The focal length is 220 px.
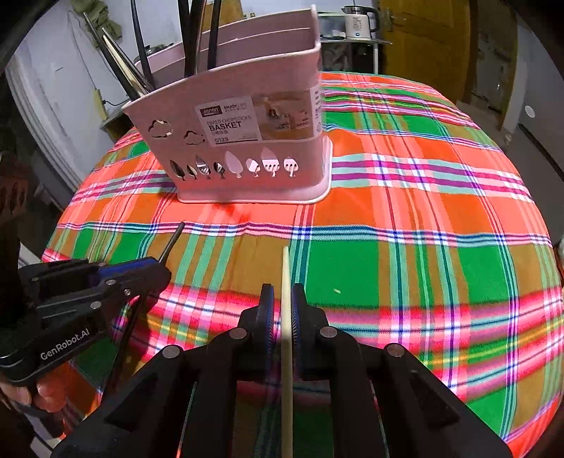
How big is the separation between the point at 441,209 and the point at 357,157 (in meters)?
0.088

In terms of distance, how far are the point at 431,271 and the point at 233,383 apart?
0.420 feet

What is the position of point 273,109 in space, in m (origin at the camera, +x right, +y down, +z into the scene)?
(-0.004, -0.071, 0.107)

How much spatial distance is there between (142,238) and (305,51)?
0.649ft

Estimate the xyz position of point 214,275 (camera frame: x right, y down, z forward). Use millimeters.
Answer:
(-45, 27, 143)

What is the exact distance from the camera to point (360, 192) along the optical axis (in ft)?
0.520

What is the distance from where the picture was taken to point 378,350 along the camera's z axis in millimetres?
68

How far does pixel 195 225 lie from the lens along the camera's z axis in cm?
17.1

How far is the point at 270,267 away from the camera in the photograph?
13.9cm

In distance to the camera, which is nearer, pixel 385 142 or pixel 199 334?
pixel 199 334

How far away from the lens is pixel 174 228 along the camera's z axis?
17.4 centimetres

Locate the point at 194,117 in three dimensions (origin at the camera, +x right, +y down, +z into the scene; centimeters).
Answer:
(-5.5, -7.6, 11.6)

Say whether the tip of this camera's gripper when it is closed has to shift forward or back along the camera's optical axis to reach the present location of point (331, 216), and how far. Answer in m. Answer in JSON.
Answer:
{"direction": "forward", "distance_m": 0.022}

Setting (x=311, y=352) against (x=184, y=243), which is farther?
(x=184, y=243)

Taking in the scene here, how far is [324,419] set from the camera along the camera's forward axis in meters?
0.082

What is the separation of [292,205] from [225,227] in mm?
55

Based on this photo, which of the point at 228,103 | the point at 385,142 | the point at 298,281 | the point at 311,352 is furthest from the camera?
the point at 385,142

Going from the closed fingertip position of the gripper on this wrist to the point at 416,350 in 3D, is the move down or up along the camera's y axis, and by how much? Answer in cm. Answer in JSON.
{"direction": "down", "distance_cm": 2.8}

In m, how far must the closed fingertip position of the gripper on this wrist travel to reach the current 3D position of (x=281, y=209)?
0.066

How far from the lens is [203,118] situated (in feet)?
0.383

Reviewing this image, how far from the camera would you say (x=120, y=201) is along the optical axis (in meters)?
0.215

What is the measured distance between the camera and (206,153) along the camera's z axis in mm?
143

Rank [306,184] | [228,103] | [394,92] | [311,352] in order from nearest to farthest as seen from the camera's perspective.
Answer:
1. [311,352]
2. [228,103]
3. [306,184]
4. [394,92]

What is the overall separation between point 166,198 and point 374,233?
0.194 metres

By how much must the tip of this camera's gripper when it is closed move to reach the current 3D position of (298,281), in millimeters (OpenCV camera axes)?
(10, -9, 1)

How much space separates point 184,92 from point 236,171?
2.84 inches

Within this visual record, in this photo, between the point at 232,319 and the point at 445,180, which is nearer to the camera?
the point at 232,319
